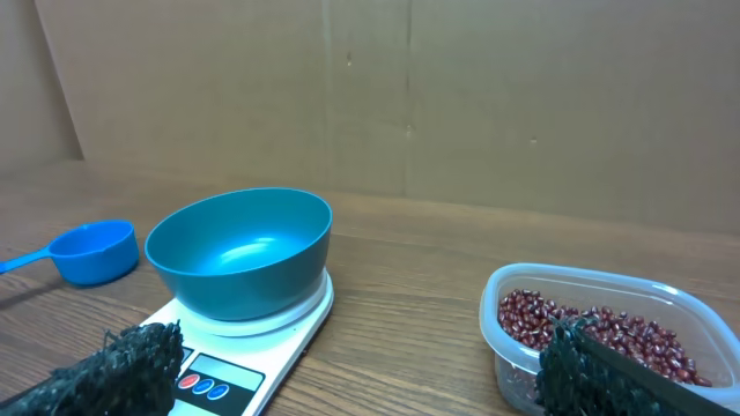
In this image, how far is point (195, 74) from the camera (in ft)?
2.362

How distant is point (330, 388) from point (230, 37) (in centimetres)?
61.6

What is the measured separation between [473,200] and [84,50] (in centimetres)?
86.1

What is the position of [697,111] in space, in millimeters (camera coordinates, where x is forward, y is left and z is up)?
(477, -425, 122)

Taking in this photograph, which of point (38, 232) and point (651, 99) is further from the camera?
point (38, 232)

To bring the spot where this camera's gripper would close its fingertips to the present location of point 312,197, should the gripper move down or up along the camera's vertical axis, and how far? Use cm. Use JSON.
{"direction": "up", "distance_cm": 4.5}

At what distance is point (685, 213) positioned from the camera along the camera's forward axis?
20.59 inches

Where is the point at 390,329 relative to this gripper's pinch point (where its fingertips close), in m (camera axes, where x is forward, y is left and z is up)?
(0.268, -0.023, -0.085)

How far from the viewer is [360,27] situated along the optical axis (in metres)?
0.582

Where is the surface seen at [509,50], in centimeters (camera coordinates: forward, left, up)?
(52.5, -20.1, 22.0)

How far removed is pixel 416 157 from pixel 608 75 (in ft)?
0.948

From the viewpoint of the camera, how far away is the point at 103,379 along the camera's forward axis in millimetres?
66

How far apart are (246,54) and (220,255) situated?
41.9 cm

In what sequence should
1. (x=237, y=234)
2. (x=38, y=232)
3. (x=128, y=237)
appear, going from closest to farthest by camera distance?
(x=237, y=234)
(x=128, y=237)
(x=38, y=232)

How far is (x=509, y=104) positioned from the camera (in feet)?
1.806

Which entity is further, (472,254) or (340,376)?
(472,254)

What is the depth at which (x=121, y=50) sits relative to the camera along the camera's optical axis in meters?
0.760

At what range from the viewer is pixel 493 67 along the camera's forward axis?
0.540 metres

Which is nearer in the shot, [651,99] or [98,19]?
[651,99]

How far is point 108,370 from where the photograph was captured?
6.8 centimetres

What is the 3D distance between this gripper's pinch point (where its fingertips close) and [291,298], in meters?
0.243

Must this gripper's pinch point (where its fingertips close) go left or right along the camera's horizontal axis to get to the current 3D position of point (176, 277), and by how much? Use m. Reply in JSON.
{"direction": "left", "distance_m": 0.145}

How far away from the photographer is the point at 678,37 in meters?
0.458

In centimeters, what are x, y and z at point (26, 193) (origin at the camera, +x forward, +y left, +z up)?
(72.7, 66.8, 2.5)

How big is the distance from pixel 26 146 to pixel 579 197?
1.168 m

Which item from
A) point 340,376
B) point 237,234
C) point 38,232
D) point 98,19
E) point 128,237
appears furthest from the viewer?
point 98,19

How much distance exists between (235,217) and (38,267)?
291 mm
